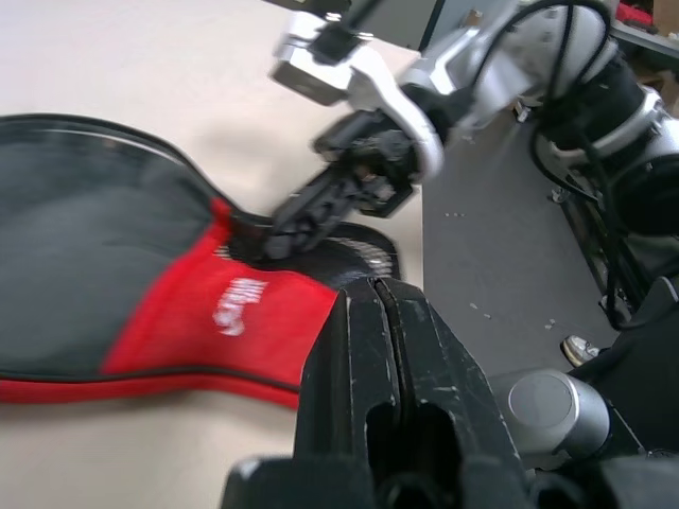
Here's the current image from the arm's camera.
**Estimate the distance between the camera and the point at (x=244, y=267). In inches, please. Number only.**
9.4

**For this image, is the camera closer to the point at (x=271, y=442) or not, when compared with the point at (x=175, y=258)? Answer yes or no.**
yes

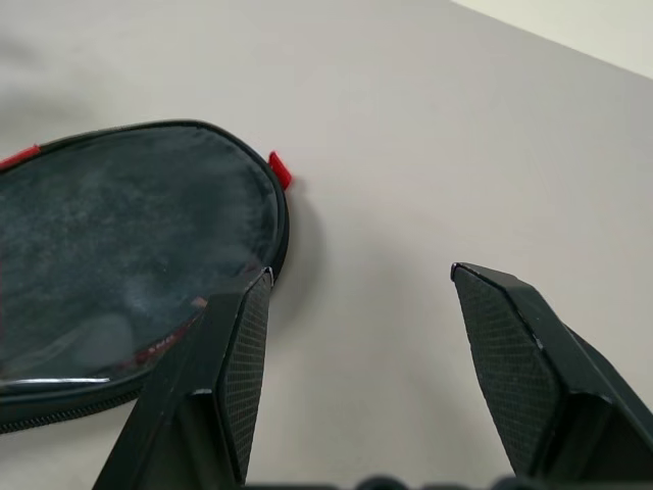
**Estimate the distance between the camera and the point at (x=256, y=365). In inches, please. Number only.**
3.2

**For this image, is the camera closer to the point at (x=154, y=123) or not, when compared with the point at (x=204, y=237)? Answer yes or no.**
no

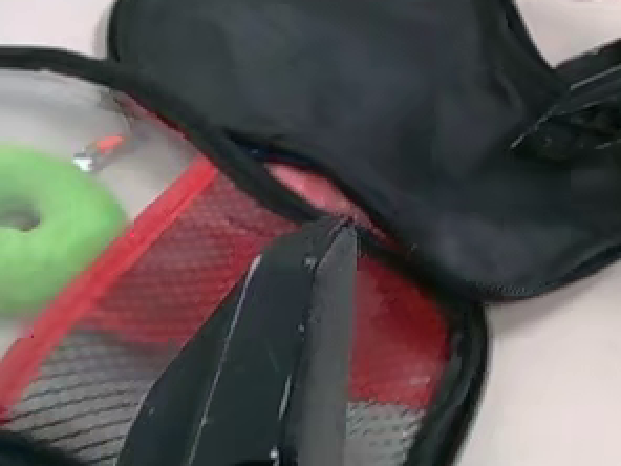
**Estimate the distance between the camera and the point at (x=30, y=401). In inches, please. Number only.**
9.2

**For this image, is the camera closer to the point at (x=22, y=450) or not, when compared with the point at (x=292, y=150)? Answer yes or no.**
yes

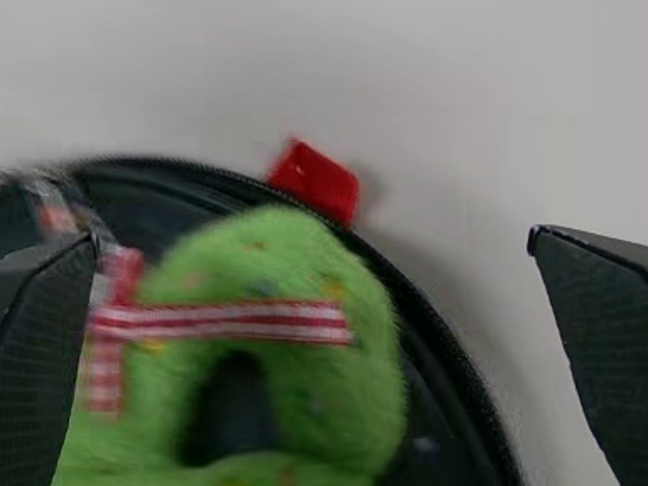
**Estimate the distance between the camera and the point at (x=375, y=235). In inches, please. Number only.**
6.6

**For this image, is the camera closer to the point at (x=226, y=233) or not, when compared with the point at (x=169, y=172)? Answer yes or no.**
yes

